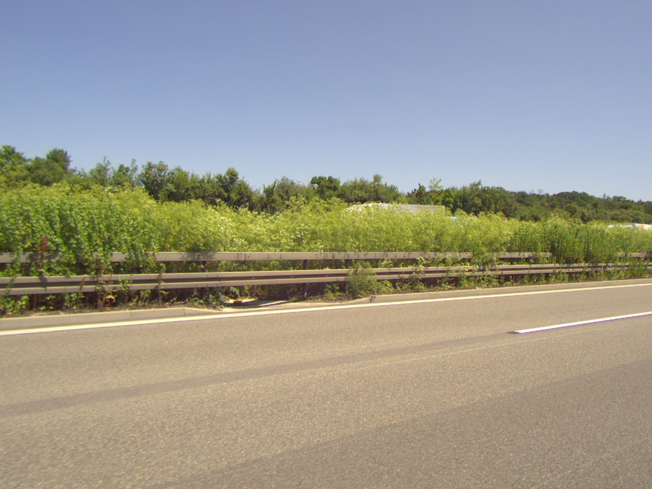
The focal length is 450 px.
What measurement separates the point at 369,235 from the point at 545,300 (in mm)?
4888

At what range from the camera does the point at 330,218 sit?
1215 cm

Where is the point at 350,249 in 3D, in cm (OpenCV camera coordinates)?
(66, 13, 1196)

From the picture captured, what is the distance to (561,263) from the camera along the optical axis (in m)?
17.3

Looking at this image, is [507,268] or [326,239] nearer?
[326,239]

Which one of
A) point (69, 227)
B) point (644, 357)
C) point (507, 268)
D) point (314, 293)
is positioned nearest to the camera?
point (644, 357)

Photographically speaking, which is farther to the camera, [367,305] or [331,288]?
[331,288]

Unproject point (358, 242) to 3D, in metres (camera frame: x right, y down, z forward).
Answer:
(0.88, -0.06, 12.19)

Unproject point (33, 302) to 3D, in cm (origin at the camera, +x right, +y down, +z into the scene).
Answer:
(-553, 105, 834)

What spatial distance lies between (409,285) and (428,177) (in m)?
38.1

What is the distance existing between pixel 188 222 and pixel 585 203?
3038 inches

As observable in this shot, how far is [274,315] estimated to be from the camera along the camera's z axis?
8.60 metres

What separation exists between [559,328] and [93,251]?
8683 millimetres

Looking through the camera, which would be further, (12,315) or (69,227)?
(69,227)

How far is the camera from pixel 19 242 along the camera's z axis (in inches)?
323

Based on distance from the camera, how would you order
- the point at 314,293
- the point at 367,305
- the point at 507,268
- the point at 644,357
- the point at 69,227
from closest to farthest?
the point at 644,357 < the point at 69,227 < the point at 367,305 < the point at 314,293 < the point at 507,268

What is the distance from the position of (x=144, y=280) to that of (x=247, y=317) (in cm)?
233

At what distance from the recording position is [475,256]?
14441 mm

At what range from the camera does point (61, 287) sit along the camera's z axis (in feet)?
26.7

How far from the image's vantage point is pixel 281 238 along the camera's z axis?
11131 mm

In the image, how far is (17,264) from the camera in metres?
8.17

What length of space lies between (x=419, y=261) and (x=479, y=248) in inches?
109

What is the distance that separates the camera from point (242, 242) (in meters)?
11.2
